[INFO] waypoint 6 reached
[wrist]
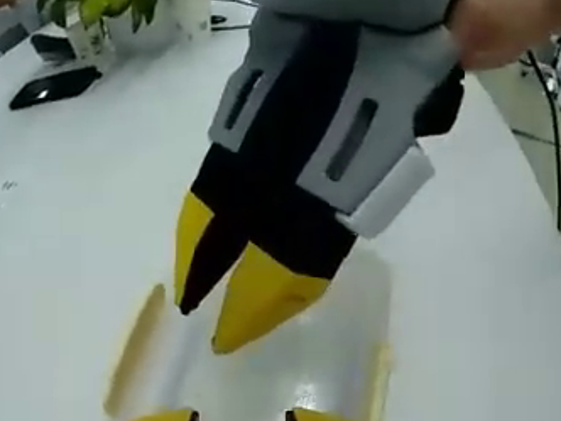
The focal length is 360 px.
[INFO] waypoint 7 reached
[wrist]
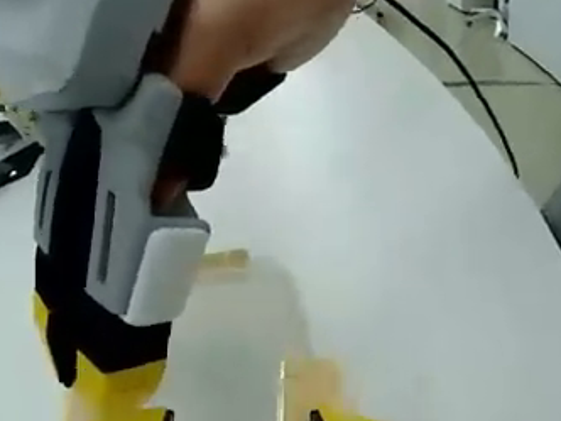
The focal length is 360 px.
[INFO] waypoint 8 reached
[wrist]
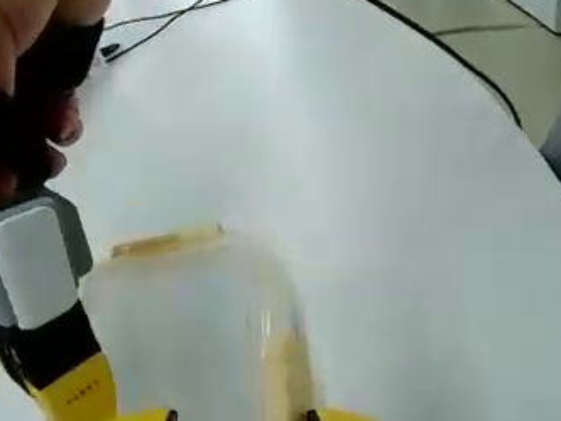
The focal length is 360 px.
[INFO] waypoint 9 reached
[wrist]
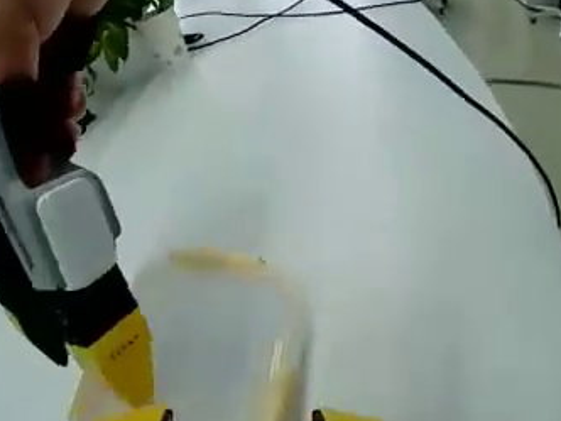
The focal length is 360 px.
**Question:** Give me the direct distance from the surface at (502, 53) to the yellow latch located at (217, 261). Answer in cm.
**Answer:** 265.2 cm.

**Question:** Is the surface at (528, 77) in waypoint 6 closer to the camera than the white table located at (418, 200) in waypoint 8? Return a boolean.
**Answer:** False

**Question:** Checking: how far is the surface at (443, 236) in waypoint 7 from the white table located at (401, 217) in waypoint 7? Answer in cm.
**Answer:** 3.7 cm.

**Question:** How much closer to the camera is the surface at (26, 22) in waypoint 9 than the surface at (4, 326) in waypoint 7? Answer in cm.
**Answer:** 18.8 cm.

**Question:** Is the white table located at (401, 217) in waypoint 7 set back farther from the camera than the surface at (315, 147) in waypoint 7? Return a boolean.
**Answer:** False

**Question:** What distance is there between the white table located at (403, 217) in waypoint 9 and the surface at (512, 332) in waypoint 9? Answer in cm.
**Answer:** 12.8 cm.

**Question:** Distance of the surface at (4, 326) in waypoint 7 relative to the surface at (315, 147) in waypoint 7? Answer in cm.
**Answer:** 36.3 cm.

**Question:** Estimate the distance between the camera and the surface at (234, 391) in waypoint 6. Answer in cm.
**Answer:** 19.3 cm.

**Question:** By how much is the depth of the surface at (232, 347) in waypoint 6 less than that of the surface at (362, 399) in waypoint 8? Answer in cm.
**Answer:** 4.1 cm.

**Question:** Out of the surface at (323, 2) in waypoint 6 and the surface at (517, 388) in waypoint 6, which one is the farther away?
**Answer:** The surface at (517, 388) in waypoint 6.

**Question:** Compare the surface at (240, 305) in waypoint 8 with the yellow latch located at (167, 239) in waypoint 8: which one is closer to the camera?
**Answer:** The surface at (240, 305) in waypoint 8.

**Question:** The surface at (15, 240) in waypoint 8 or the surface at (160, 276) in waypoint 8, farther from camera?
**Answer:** The surface at (160, 276) in waypoint 8.

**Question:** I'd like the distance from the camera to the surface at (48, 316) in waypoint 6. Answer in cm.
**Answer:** 22.2 cm.

